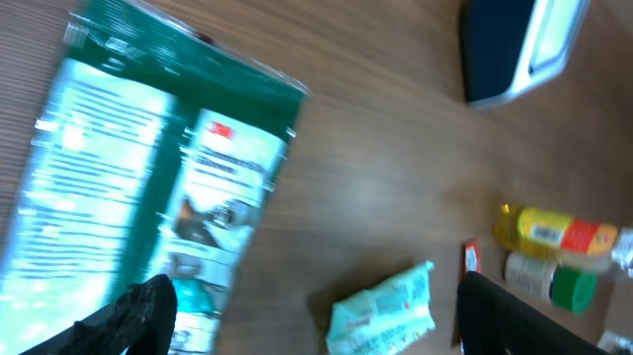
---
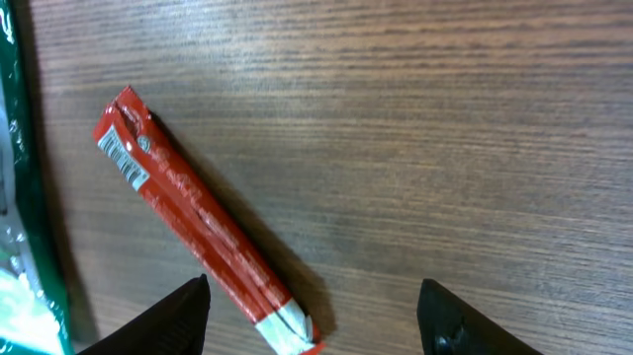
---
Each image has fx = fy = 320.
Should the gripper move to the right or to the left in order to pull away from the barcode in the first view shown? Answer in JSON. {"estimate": "left"}
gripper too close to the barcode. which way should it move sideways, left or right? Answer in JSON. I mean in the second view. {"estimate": "right"}
